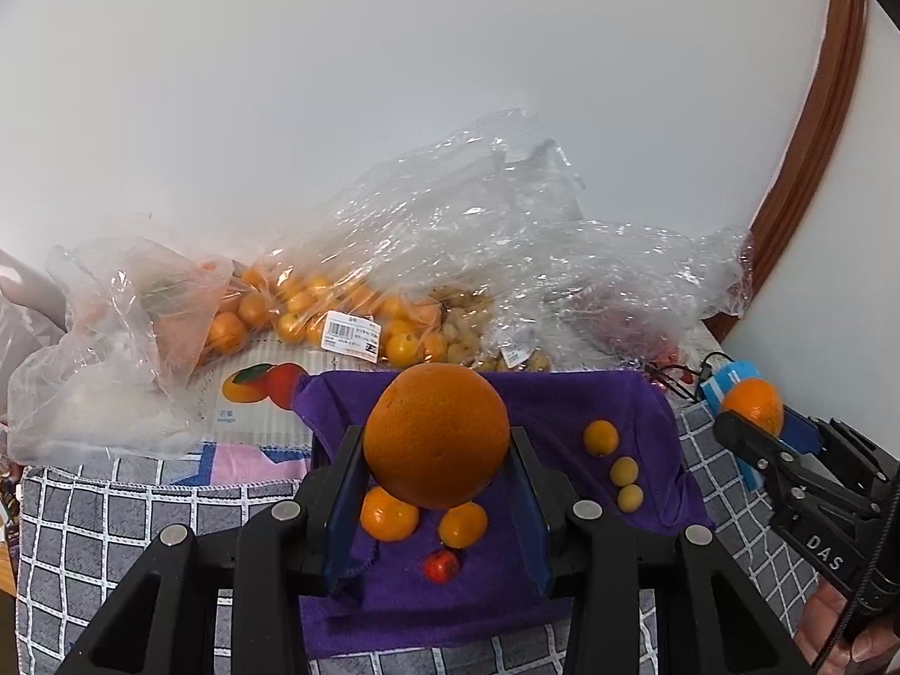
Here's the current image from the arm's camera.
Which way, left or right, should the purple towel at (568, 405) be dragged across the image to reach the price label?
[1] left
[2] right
1

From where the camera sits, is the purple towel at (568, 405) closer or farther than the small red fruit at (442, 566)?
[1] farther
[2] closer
1

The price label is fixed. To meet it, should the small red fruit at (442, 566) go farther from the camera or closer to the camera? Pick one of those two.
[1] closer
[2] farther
2

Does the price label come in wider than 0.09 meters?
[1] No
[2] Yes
1

